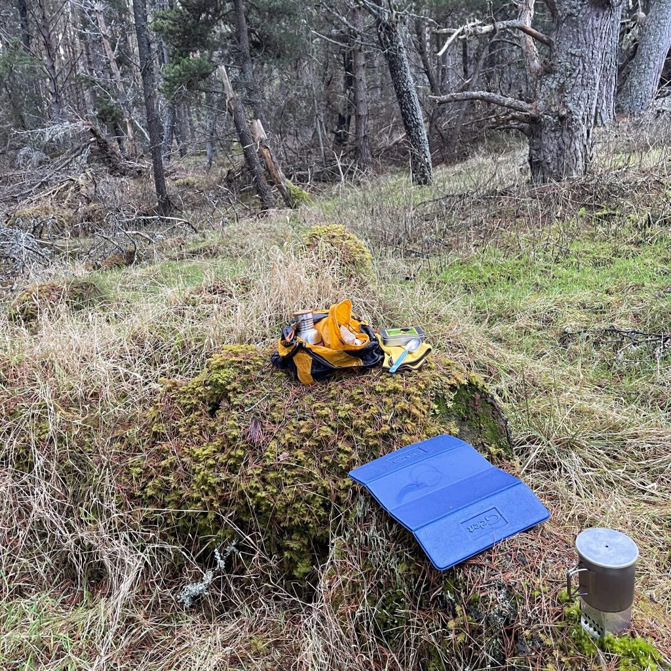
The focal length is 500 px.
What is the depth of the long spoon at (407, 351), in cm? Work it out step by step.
Opposite edges: (420, 338), (388, 371)
Actual size parallel to the image plane ≈ 22.5 cm
Apparent size = sqrt((420 - 388)^2 + (371 - 338)^2) = 46 px
Distance = focal length * actual size / apparent size = 500 * 22.5 / 46 = 244.6 cm
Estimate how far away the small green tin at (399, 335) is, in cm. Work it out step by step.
Opposite edges: (381, 338), (424, 335)
Actual size parallel to the image plane ≈ 21.4 cm
Apparent size = sqrt((424 - 381)^2 + (338 - 335)^2) = 43 px
Distance = focal length * actual size / apparent size = 500 * 21.4 / 43 = 248.8 cm
